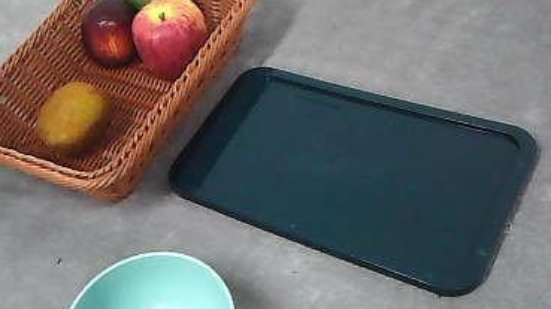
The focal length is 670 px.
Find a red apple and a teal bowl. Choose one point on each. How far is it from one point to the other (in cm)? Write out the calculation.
Red apple: at (167, 24), depth ≈ 60.7 cm
Teal bowl: at (157, 297), depth ≈ 48.5 cm
Offset across the image ≈ 22.8 cm
Depth offset = 60.7 - 48.5 = 12.2 cm
Total distance = √(offset across the image² + depth offset²) = √(22.8² + 12.2²) = 25.9 cm
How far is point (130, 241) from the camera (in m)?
0.56
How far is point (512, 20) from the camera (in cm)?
61.8
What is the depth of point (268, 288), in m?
0.50
